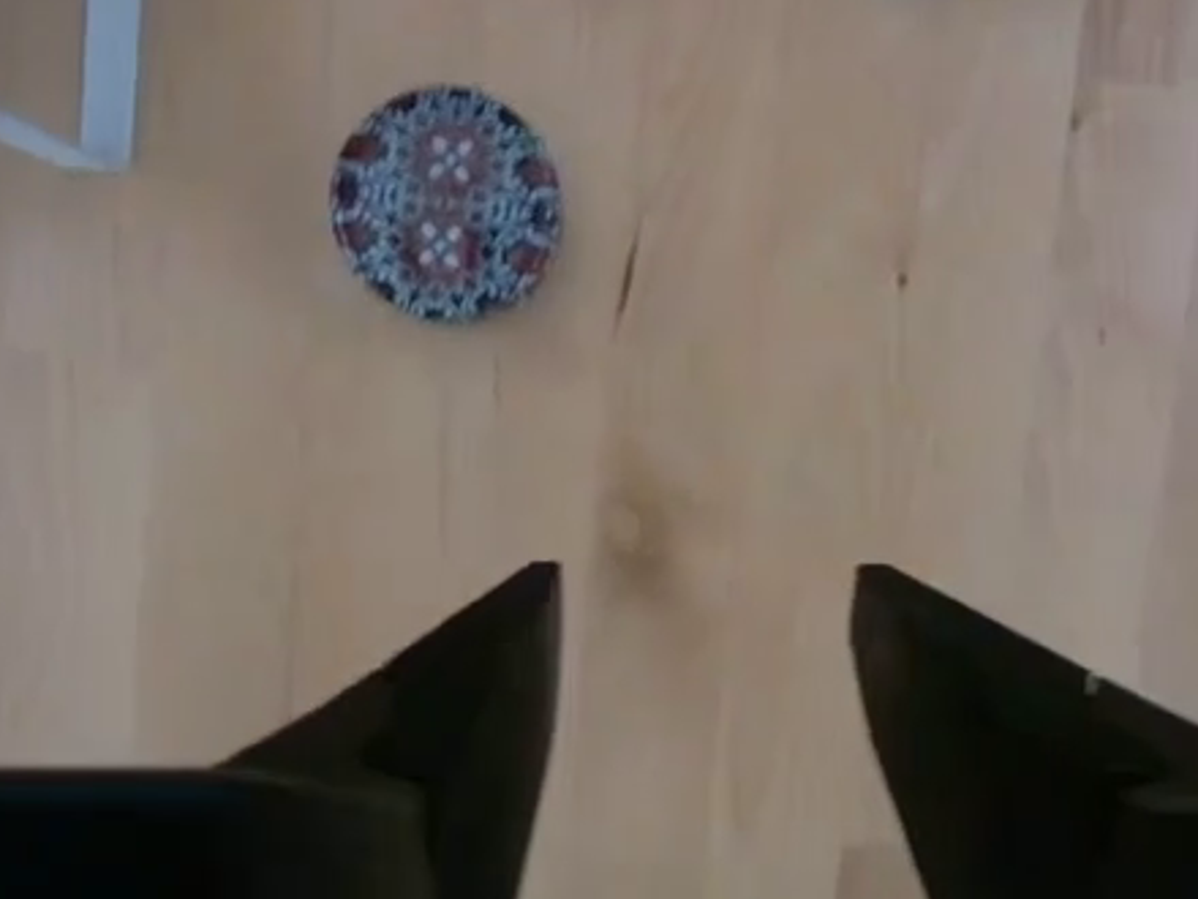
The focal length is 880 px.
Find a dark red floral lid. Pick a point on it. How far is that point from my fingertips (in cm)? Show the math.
Where the fingertips would meet: at (704, 602), depth ≈ 11.0 cm
Dark red floral lid: at (442, 183), depth ≈ 23.8 cm
Ahead = object depth - fingertip depth = 23.8 - 11.0 = 12.8 cm
Right of the fingertips ≈ -5.9 cm
Down from the fingertips ≈ -9.0 cm
Straight-line distance = √(ahead² + right² + down²) = √(12.8² + (-5.9)² + (-9.0)²) = 16.7 cm
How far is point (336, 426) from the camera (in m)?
0.282
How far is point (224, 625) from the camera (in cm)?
28.3
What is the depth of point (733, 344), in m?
0.288
